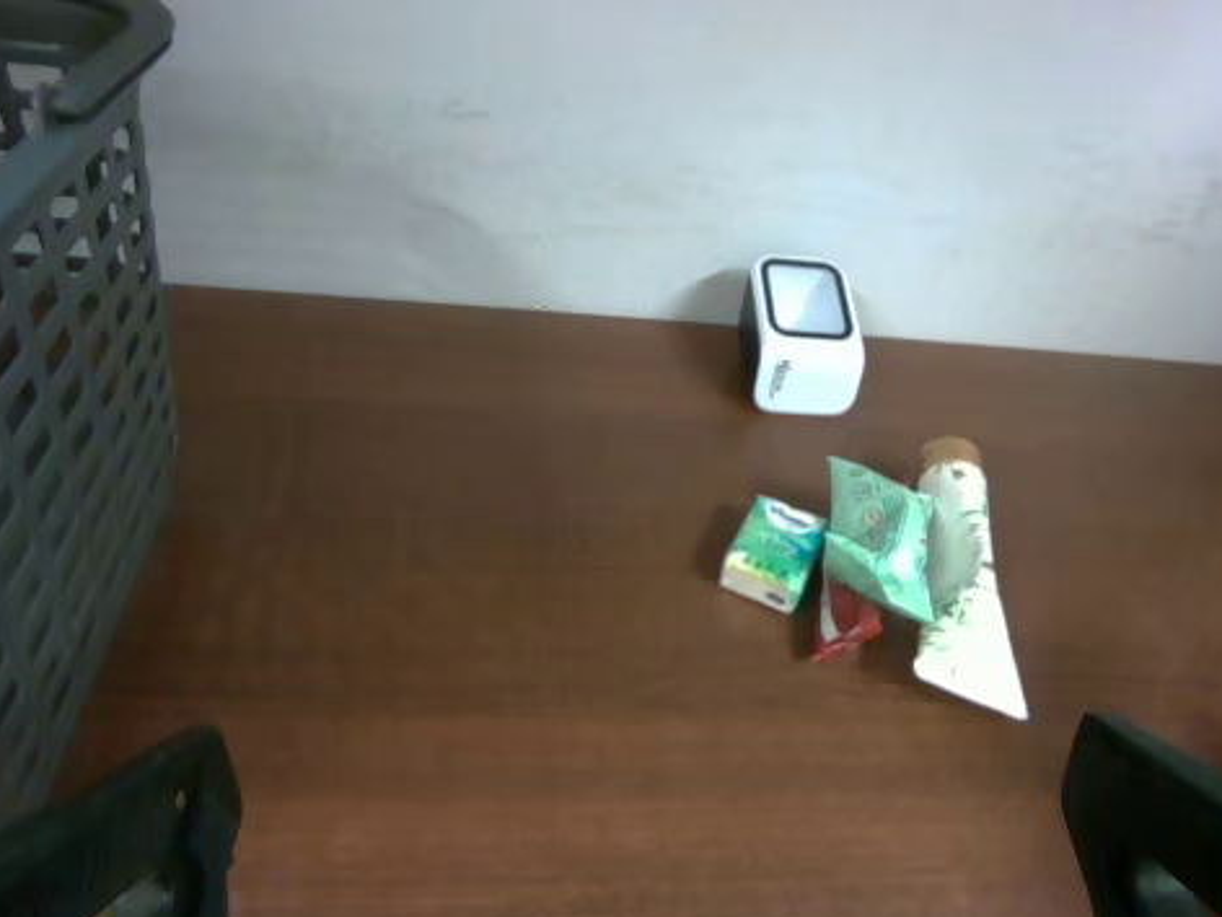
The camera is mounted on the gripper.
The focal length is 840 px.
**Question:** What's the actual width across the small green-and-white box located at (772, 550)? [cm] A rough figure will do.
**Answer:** 5cm

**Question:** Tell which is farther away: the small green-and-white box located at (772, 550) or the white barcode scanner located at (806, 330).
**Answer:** the white barcode scanner

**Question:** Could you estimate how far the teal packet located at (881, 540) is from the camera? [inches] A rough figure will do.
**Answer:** 21in

